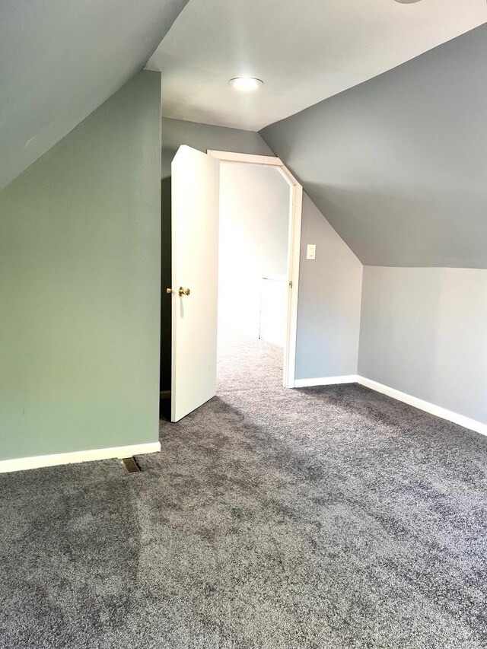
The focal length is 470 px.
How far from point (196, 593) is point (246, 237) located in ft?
16.4

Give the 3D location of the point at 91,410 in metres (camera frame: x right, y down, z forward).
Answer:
(-0.82, 0.46, 2.51)

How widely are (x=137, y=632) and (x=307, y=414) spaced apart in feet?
6.97

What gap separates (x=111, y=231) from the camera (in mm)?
2436

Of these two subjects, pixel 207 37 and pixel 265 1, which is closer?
pixel 265 1

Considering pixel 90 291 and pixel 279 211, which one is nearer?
pixel 90 291

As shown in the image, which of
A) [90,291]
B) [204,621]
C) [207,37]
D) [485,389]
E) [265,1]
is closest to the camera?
[204,621]

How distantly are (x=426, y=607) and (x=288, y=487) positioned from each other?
2.79 ft

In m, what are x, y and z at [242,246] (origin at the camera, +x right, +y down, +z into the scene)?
(-0.02, -1.05, 6.31)

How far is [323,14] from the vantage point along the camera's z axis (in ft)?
5.83

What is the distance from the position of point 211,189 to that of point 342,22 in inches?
63.6

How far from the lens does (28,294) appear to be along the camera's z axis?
7.59ft

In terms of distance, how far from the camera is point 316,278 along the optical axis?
3.94 metres

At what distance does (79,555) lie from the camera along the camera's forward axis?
1700 mm

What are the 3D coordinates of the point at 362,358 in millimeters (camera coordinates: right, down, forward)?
(1063, 306, 4152)

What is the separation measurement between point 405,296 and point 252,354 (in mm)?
2053

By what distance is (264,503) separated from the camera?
2.10 metres

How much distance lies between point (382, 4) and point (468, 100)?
640mm

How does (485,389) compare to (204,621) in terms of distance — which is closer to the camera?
(204,621)

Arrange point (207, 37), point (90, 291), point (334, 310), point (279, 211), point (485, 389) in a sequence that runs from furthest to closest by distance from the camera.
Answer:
point (279, 211) > point (334, 310) > point (485, 389) > point (90, 291) > point (207, 37)

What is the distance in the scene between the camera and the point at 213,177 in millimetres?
3314

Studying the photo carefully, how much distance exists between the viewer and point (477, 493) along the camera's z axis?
2.26m

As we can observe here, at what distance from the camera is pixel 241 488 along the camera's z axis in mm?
2225
